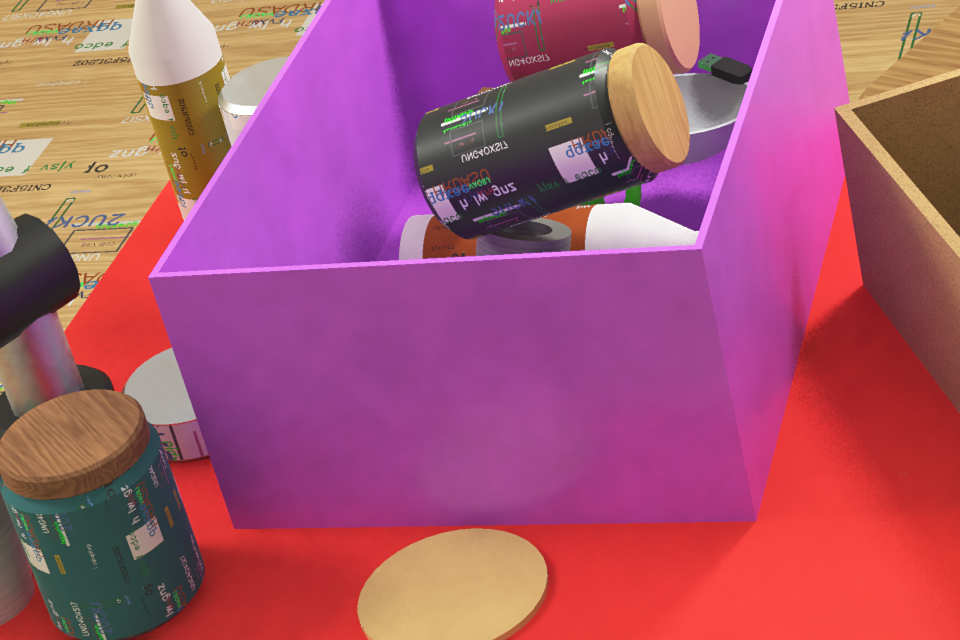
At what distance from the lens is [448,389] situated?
51.67 inches

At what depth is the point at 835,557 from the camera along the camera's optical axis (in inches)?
50.09

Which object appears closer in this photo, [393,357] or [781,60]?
[393,357]

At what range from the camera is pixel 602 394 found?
128.9cm

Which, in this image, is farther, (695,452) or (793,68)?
(793,68)

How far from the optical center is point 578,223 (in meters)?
1.47

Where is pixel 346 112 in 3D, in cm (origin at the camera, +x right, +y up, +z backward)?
(-8.5, 13.1, -158.4)

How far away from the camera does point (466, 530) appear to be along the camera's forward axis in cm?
135.3

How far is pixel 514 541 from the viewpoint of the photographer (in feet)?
4.38

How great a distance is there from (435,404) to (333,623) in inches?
5.01

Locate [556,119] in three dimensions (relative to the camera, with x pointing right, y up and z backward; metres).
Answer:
(0.041, 0.107, -1.341)

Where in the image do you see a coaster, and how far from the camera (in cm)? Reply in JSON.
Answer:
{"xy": [455, 588], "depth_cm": 131.3}

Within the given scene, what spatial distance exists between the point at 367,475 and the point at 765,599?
0.775 feet

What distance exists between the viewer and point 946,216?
1458mm

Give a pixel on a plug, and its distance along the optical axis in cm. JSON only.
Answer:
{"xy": [726, 68], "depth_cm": 155.6}

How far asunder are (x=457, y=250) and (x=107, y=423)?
26.7cm

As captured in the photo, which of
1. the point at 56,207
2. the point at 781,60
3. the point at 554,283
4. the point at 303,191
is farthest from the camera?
the point at 56,207

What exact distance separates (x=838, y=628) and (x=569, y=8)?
44.2 centimetres

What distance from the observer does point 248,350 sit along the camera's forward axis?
1.33m
